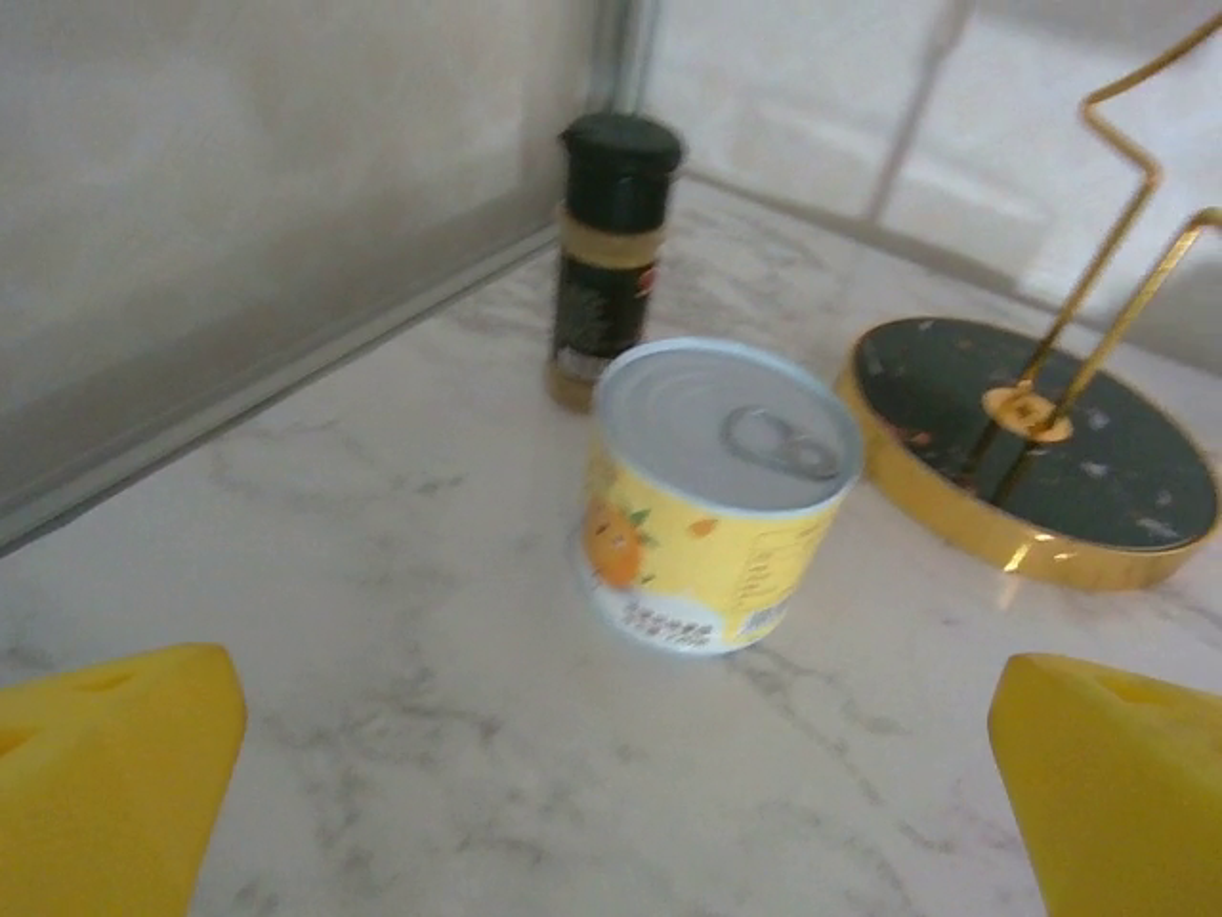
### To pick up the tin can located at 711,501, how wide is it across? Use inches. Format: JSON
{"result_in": 2.7}

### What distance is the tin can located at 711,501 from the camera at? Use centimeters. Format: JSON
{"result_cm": 18.5}

